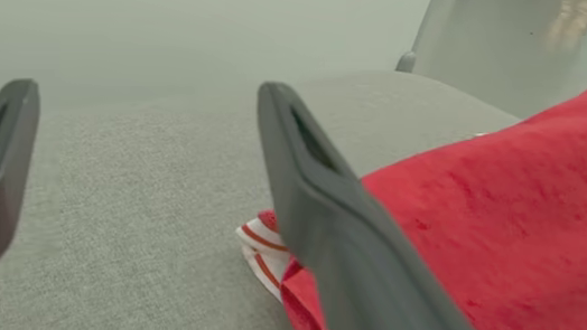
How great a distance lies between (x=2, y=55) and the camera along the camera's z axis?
2.083 ft

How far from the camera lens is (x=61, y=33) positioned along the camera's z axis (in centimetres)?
67.4

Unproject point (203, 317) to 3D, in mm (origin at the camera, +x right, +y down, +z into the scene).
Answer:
(-44, 74, 280)

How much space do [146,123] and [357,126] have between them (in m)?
0.195

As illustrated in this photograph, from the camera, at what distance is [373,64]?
3.851ft

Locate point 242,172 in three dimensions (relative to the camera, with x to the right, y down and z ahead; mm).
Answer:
(-35, 6, 399)

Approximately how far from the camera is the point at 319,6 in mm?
983

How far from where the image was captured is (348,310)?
7.9 centimetres

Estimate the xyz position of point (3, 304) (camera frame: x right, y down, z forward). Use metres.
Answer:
(-0.131, 0.067, 0.241)

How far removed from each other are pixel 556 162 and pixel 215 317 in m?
0.186

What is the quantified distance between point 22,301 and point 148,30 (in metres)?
0.590

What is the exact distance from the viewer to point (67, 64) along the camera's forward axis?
70.7 centimetres

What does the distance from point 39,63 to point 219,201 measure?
0.452 meters

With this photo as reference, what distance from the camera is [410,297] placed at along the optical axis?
0.254ft

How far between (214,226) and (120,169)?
0.254 ft

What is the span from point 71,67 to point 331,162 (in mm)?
705

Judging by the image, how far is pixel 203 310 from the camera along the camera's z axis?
283mm

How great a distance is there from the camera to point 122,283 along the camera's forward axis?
27.7cm
